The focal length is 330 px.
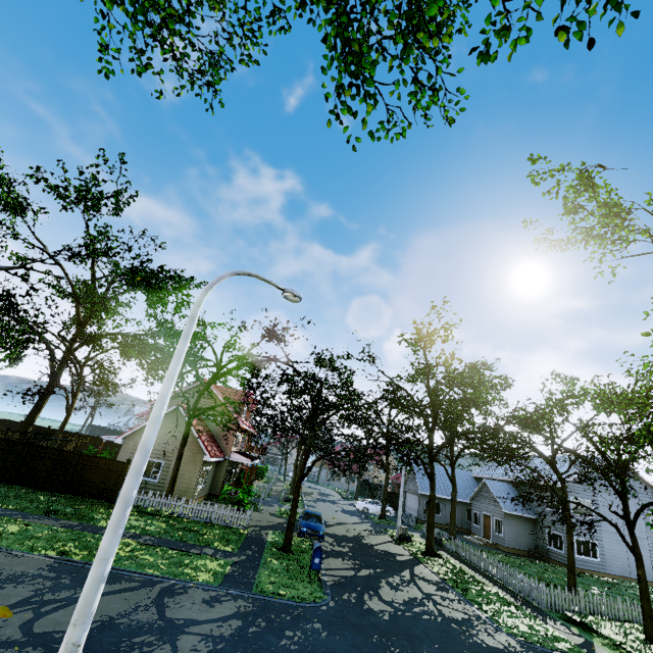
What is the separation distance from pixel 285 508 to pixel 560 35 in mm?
34206

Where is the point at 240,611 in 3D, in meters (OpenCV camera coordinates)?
(-2.73, 9.04, 10.35)

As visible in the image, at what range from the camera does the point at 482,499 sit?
1355 inches

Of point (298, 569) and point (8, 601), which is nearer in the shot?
point (8, 601)

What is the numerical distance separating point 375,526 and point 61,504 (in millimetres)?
25202

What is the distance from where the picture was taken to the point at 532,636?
41.7 feet

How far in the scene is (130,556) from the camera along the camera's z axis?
12789 mm

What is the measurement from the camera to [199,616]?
31.5ft

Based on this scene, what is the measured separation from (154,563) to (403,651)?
9.38 m

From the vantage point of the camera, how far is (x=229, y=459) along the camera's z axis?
2873 cm

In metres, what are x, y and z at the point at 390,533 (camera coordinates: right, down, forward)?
(5.63, 18.25, 28.84)

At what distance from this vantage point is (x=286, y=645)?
29.6ft

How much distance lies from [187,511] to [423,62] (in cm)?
2426

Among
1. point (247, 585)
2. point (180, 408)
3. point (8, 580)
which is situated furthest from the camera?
point (180, 408)

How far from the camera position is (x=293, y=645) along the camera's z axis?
9.09 m

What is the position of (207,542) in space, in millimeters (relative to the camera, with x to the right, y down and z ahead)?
(-5816, 10560, 15977)

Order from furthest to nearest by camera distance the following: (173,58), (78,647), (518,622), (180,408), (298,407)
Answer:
(298,407)
(180,408)
(173,58)
(518,622)
(78,647)

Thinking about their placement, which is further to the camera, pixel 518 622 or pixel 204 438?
pixel 204 438

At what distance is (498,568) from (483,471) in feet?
75.7

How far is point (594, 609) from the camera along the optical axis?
17109 millimetres

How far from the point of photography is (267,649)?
8672 mm

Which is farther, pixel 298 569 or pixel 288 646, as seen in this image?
pixel 298 569

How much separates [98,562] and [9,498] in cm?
1754
